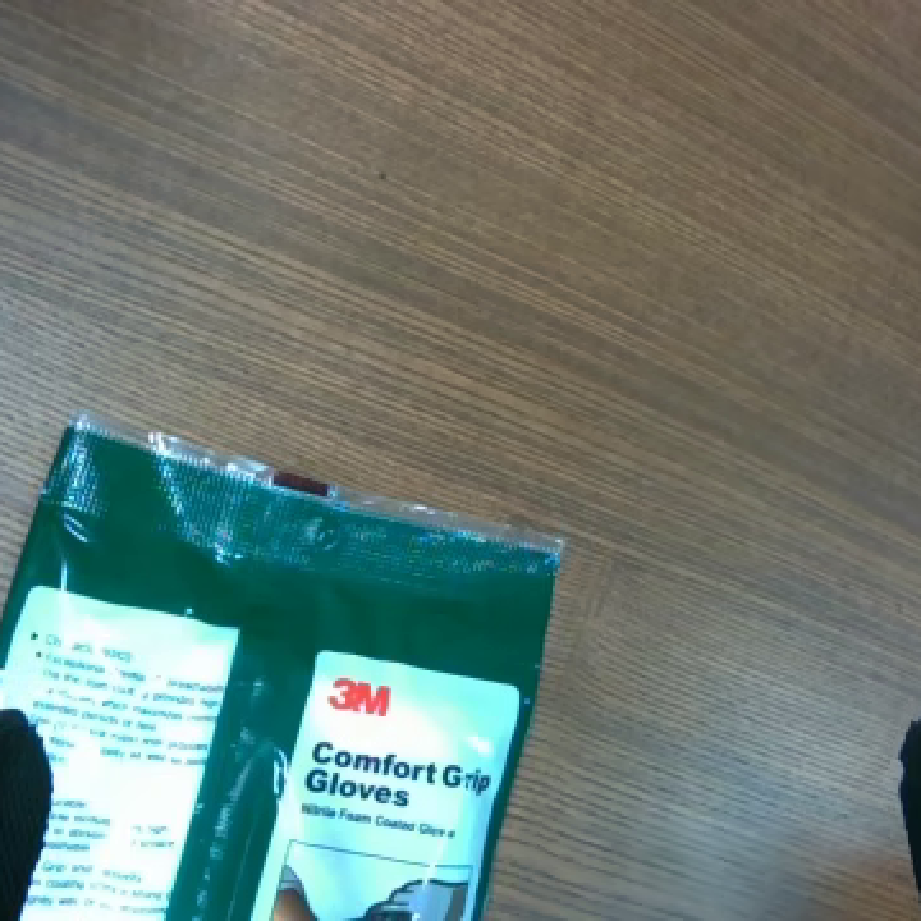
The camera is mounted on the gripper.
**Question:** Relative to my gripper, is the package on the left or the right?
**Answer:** To bring the tool in line with the package, nudge it left.

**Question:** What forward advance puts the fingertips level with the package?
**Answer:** The package lies ahead of the gripper tips, along the gripper axis, by 97 mm.

